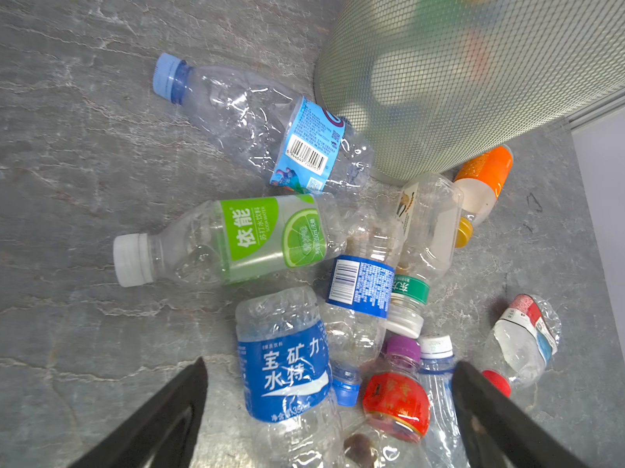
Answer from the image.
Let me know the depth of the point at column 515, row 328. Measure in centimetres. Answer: Somewhere near 31.8 centimeters.
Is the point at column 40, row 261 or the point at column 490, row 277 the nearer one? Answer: The point at column 40, row 261 is nearer the lens.
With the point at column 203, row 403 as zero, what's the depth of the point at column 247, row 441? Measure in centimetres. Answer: Looks like 11.1 centimeters.
